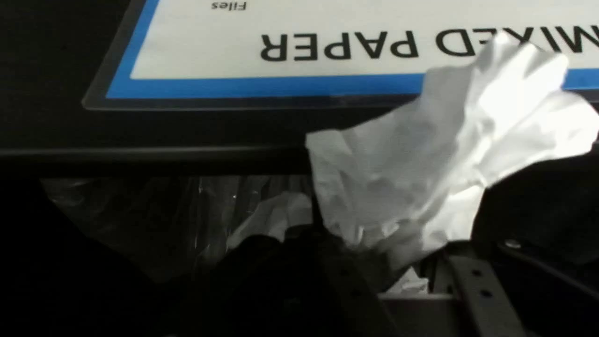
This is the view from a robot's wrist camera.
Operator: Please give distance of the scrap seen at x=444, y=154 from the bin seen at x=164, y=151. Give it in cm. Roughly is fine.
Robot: 10 centimetres.
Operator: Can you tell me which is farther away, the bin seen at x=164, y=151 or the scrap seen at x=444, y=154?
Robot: The bin.
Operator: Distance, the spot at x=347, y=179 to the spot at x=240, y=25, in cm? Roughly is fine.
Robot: 10 centimetres.
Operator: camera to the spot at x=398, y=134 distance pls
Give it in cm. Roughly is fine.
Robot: 11 centimetres.
